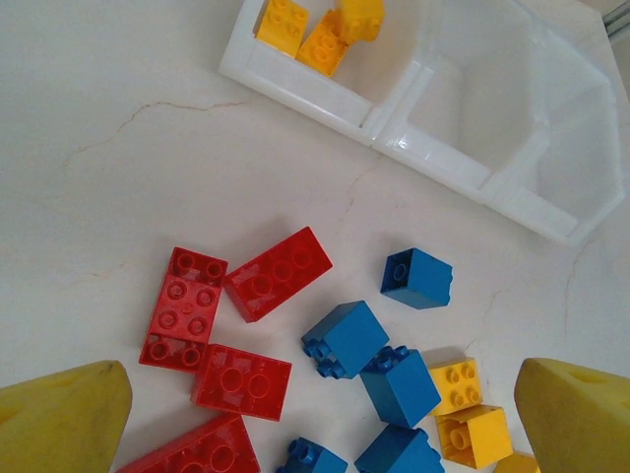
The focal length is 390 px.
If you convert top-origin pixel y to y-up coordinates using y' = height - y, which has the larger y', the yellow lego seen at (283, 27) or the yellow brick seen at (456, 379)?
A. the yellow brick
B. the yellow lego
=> B
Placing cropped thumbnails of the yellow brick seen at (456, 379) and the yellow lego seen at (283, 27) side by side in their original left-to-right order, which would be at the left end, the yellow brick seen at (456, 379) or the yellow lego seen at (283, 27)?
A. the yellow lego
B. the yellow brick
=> A
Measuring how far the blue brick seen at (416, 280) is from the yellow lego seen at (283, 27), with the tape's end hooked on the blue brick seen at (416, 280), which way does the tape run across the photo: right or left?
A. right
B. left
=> B
